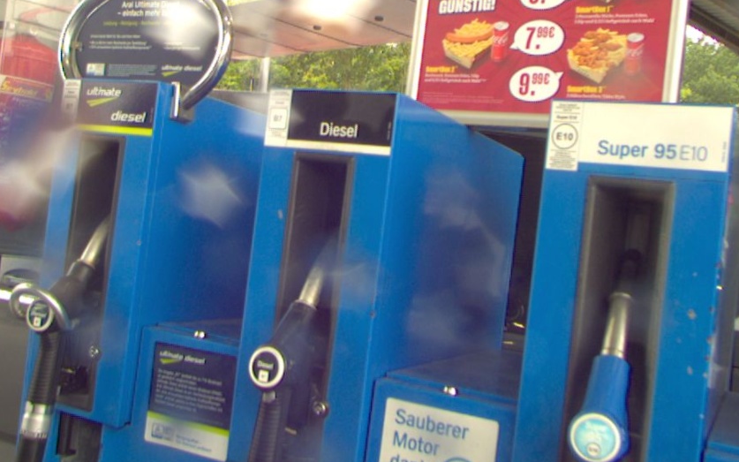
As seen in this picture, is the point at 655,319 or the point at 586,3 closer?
the point at 586,3

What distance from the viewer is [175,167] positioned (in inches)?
54.6

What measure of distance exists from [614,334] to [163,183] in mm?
1437

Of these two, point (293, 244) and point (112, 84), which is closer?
point (112, 84)

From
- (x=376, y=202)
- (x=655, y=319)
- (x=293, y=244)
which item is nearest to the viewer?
(x=376, y=202)

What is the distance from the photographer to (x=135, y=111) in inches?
55.9

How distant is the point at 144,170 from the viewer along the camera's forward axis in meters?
1.34

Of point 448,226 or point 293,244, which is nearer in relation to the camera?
point 448,226

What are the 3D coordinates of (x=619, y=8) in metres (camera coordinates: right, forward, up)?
(0.35, 1.29, 0.31)

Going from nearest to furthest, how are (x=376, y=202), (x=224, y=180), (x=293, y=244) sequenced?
(x=376, y=202) → (x=224, y=180) → (x=293, y=244)

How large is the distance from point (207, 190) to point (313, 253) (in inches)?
19.1

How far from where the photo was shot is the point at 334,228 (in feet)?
6.21

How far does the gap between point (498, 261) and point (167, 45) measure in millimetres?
695

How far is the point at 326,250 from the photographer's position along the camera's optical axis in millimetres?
1829

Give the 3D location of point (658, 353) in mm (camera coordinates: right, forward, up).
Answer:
(713, 2289, -294)

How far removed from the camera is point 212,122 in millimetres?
1352

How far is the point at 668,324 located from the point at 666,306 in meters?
0.05

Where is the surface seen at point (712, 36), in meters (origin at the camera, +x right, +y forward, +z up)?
(0.47, 1.26, 0.26)

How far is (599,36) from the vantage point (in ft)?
4.31

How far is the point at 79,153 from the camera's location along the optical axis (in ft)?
5.10

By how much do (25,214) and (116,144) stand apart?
20.6 inches

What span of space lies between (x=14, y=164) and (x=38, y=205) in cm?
16

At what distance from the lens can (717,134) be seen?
1.12 metres
